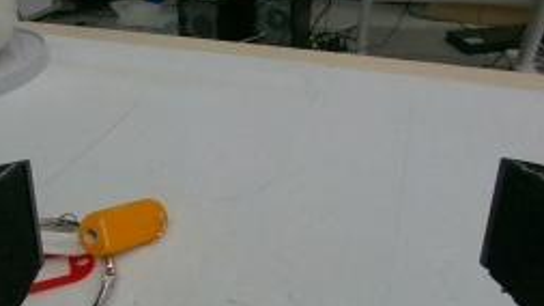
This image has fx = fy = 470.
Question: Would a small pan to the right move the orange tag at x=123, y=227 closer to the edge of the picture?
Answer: yes

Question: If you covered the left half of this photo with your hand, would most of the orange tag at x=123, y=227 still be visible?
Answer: no

